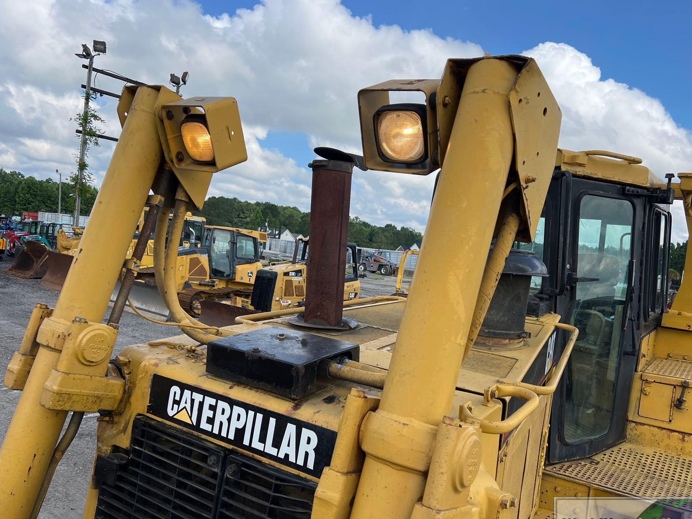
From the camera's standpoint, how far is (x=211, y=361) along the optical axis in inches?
77.8

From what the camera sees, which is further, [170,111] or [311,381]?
[170,111]

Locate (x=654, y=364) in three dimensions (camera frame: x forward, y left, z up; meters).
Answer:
(4.13, -2.43, -0.83)

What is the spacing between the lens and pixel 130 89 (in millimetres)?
2330

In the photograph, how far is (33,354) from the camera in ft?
7.28

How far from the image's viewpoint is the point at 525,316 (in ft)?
9.19

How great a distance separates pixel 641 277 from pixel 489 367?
6.75ft

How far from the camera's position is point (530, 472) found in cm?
261

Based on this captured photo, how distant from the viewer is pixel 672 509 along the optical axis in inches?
113

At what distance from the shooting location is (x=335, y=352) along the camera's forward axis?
1928mm

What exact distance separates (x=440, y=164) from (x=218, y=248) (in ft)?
45.1

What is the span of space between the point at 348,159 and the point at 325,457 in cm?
155

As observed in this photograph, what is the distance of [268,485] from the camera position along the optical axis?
69.7 inches

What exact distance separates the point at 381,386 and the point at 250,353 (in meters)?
0.48

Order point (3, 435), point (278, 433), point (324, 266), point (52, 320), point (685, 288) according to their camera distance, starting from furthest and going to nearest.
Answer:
point (3, 435) > point (685, 288) > point (324, 266) > point (52, 320) > point (278, 433)

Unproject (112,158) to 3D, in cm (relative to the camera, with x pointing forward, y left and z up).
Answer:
(225, 97, 42)

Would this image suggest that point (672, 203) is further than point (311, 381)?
Yes

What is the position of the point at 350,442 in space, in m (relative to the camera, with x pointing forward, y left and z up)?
(1.39, -0.01, -0.48)

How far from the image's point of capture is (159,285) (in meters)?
2.44

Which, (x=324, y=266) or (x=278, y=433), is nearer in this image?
(x=278, y=433)

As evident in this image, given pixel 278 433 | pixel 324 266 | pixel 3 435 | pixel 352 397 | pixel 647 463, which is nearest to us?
pixel 352 397

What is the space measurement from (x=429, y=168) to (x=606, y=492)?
95.2 inches

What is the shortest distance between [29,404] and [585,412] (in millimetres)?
3192
